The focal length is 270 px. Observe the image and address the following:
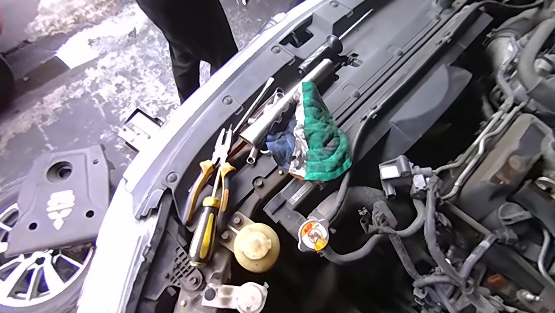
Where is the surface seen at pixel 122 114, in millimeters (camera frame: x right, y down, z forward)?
(-992, -265, 1730)

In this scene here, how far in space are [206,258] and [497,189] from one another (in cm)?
47.2

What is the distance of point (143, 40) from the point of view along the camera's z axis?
1.958 metres

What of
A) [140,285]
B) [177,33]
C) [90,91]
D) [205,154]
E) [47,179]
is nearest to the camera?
[140,285]

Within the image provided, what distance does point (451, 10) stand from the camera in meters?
0.625

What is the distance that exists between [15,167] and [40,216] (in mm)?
726

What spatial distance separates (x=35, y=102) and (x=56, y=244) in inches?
45.02

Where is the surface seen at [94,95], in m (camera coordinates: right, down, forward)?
(-1.188, -0.394, 1.758)

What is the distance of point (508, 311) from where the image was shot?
0.375m

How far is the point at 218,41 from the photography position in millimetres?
1179

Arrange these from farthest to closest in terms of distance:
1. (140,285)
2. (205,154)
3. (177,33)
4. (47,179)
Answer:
(47,179) → (177,33) → (205,154) → (140,285)

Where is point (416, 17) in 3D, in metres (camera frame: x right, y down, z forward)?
(0.320, -0.320, 0.625)

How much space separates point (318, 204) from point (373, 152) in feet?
0.443

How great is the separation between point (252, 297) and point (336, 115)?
0.347m

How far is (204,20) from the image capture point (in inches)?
41.18

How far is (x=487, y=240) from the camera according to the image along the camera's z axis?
39.3 cm

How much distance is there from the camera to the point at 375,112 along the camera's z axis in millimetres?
484

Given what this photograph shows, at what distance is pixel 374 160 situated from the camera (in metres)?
0.482

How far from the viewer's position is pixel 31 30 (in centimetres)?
190.4

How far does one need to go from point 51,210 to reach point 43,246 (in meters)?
0.147

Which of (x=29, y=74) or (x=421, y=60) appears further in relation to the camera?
(x=29, y=74)

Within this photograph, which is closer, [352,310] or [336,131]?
[336,131]
